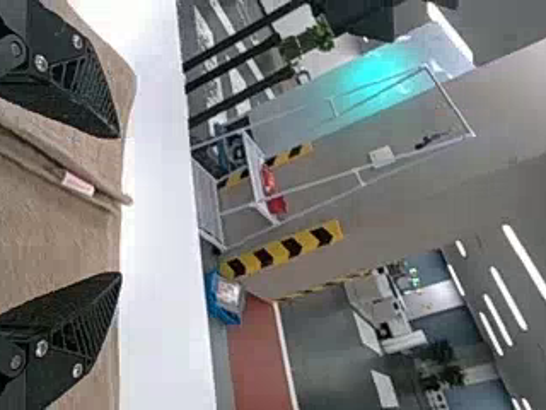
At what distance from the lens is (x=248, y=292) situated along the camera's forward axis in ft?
8.814

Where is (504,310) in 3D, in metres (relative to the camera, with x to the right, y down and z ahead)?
(4.751, 2.165, 7.803)

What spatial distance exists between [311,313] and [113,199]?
12.852 feet

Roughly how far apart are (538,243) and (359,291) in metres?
2.954

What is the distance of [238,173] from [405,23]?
17.054 feet

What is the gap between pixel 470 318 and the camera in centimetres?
1227.4

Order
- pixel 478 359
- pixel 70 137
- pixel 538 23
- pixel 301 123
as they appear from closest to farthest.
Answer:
1. pixel 70 137
2. pixel 301 123
3. pixel 538 23
4. pixel 478 359

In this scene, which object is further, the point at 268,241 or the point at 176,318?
the point at 268,241

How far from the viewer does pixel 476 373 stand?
1168.7 centimetres

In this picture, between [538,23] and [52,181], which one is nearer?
[52,181]

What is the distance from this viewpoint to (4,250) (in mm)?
229

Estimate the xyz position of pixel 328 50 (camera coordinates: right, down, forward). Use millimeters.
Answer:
(1427, -4016, 9660)

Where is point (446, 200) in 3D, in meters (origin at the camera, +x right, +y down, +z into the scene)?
(0.928, -0.023, 2.028)

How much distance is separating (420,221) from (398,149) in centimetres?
43.5

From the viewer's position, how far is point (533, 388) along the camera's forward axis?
7.706 metres

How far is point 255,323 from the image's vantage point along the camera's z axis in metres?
2.609

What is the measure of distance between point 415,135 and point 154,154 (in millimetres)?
1969

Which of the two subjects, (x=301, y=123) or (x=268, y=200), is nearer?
(x=268, y=200)

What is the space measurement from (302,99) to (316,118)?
0.763 ft

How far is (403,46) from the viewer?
8.255ft

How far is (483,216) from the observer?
2284 millimetres

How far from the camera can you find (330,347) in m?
4.223

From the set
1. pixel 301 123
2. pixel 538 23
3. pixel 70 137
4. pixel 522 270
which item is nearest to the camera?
pixel 70 137
